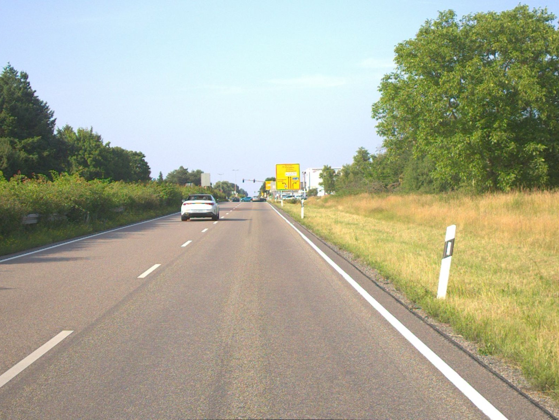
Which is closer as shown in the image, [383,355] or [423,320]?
[383,355]

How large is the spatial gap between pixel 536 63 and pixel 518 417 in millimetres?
52474

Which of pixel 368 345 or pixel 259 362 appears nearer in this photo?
pixel 259 362

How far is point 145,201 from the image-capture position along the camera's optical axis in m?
64.1

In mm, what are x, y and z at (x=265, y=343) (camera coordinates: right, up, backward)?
(-140, -1323, -11929)

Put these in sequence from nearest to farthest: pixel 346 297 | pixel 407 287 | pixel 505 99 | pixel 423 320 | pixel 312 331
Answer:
pixel 312 331 → pixel 423 320 → pixel 346 297 → pixel 407 287 → pixel 505 99

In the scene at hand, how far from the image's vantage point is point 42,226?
36793 millimetres

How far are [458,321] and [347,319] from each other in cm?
131

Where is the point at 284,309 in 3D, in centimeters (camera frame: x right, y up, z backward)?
(6, -126, -1526)

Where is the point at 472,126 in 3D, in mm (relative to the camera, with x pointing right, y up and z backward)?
(9621, 4110, -59679)

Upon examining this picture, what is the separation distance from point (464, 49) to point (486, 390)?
2024 inches

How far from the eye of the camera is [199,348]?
1164 cm

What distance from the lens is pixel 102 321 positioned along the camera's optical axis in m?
13.8

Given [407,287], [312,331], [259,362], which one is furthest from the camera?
[407,287]

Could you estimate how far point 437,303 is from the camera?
51.6 ft

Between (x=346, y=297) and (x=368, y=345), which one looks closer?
(x=368, y=345)

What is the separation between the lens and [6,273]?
21820mm

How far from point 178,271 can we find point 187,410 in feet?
46.1

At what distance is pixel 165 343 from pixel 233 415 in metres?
3.79

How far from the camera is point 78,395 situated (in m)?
8.99

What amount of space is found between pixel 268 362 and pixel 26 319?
177 inches

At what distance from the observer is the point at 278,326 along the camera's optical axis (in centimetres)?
1342

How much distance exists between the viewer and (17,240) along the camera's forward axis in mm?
30221
